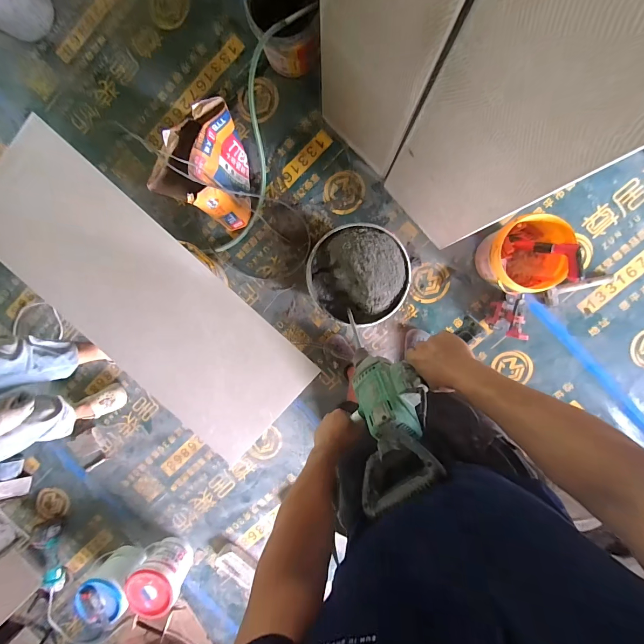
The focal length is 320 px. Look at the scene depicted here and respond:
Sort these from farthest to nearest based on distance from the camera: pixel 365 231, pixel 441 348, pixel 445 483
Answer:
pixel 365 231, pixel 441 348, pixel 445 483

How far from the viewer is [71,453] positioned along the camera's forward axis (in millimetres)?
1404

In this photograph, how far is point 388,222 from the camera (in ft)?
4.12

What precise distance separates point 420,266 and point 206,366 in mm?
878

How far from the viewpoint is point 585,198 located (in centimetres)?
118.4

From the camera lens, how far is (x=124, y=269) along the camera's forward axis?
959mm

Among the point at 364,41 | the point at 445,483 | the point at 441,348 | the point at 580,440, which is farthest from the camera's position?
the point at 364,41

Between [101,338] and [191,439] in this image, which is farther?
[191,439]

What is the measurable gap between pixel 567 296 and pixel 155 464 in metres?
1.85

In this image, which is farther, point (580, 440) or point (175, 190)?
point (175, 190)

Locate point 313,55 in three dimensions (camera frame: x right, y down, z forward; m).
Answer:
(-0.029, -0.940, 1.139)

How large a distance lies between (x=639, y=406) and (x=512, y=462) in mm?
1188

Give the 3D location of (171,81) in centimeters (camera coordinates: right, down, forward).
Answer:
(-59.6, -95.2, 127.8)

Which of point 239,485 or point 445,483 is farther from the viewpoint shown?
point 239,485

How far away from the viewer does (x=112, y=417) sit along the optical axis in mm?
1434

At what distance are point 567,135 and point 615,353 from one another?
1143mm

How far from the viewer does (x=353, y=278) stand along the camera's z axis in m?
0.96

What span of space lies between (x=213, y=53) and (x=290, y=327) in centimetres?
109.8

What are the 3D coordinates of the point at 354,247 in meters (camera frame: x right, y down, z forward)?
(0.093, -0.215, 0.935)

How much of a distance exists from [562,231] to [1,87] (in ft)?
7.48

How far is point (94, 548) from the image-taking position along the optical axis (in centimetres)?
151.3

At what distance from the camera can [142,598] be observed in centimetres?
127.0

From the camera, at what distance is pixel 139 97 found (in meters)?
1.30
